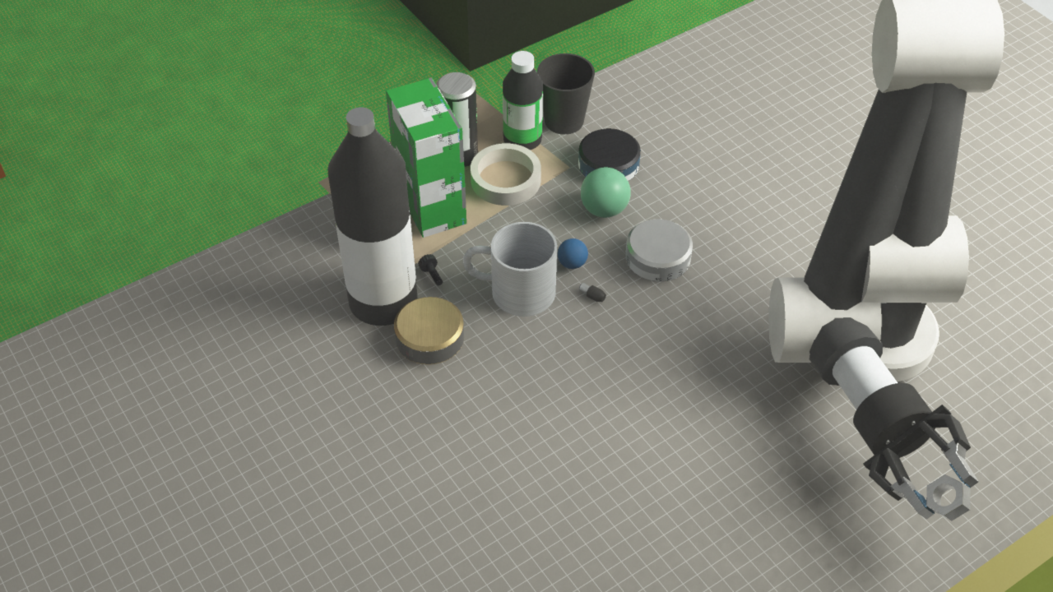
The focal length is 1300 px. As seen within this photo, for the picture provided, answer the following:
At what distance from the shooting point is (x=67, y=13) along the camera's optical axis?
3.212 metres

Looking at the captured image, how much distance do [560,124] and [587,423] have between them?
49.5cm

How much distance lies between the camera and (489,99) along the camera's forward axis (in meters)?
3.016

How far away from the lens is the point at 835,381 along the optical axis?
1501 mm

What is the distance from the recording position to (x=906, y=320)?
5.002ft

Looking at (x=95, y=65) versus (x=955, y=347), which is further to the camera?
(x=95, y=65)

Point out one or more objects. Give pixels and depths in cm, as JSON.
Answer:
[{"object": "plug", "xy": [593, 292], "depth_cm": 164.4}, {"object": "can", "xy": [429, 330], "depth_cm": 157.8}]

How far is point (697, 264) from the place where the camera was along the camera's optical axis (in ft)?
5.560

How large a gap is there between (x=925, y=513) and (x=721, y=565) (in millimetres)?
222

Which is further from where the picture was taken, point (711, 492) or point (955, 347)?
point (955, 347)

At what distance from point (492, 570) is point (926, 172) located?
64.0 centimetres

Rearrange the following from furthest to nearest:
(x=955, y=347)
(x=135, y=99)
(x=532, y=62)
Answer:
(x=135, y=99) > (x=532, y=62) > (x=955, y=347)

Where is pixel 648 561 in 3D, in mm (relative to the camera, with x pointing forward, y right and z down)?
(1419, 133, 290)

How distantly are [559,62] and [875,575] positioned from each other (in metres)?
0.829

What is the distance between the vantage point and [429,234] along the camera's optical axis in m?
1.722

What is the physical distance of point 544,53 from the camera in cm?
312.0

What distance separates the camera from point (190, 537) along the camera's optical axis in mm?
1436

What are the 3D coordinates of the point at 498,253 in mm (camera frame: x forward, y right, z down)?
(1635, -36, -53)
